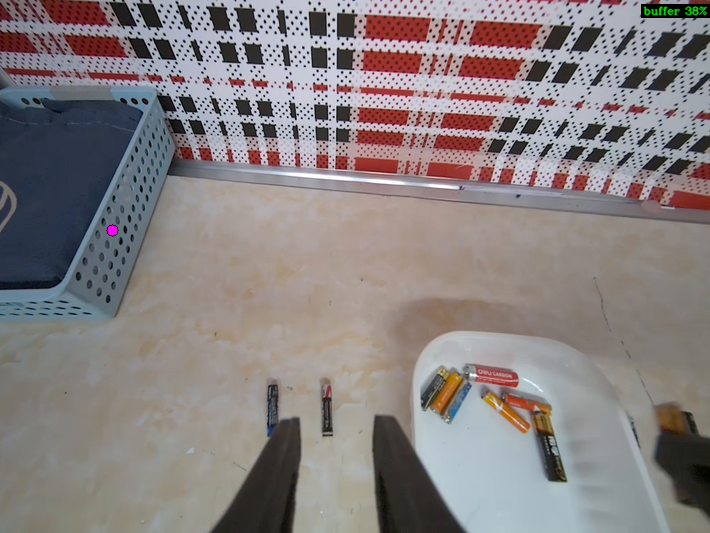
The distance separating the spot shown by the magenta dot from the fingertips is 34 centimeters.
